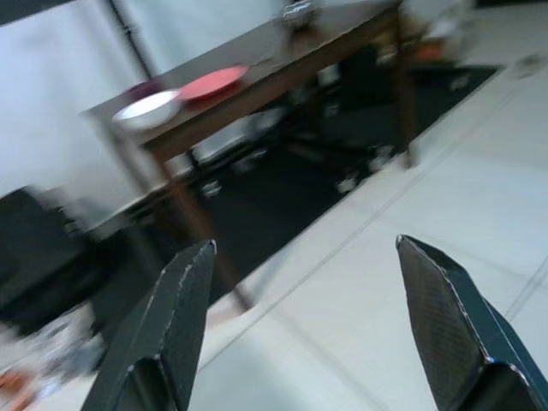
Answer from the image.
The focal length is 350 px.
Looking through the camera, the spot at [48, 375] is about 111.7 cm away.
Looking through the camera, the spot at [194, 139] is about 84.8 cm away.
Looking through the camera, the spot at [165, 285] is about 8.1 cm away.
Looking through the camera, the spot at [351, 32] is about 99.1 cm away.
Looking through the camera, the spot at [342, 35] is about 97.3 cm away.
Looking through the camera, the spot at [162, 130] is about 80.4 cm away.
